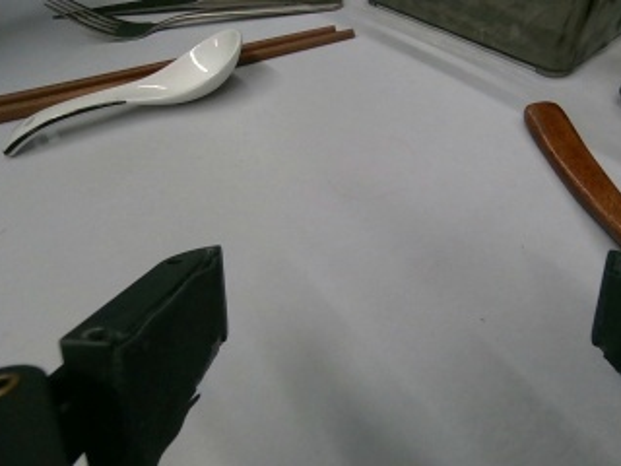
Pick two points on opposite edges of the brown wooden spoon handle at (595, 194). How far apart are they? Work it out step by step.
True size ≈ 1.3 cm
Edge pixels: (583, 205), (612, 182)
Size in the image = sqrt((612 - 583)^2 + (205 - 182)^2) = 37 px
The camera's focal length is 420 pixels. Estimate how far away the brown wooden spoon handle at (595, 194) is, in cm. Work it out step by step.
Distance from the camera = focal length * true size / size in the image = 420 * 1.3 / 37 = 14.8 cm
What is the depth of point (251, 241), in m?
0.16
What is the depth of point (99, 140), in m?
0.21
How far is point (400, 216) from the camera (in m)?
0.16
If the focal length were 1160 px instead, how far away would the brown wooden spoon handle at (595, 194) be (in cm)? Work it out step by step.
Distance from the camera = focal length * true size / size in the image = 1160 * 1.3 / 37 = 40.8 cm
